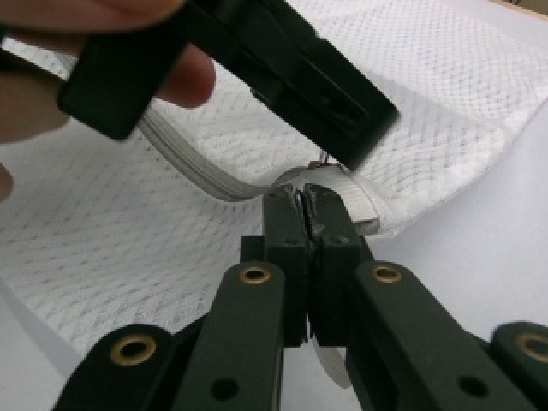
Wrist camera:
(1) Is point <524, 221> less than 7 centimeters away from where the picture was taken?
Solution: Nope
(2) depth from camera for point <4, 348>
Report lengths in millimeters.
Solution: 128 millimeters
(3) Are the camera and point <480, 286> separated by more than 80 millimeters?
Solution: Yep
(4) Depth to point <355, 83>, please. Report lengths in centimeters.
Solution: 10.1 centimeters
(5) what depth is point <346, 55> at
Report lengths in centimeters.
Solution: 26.0 centimeters
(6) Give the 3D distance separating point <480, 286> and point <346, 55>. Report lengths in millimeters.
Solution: 178 millimeters
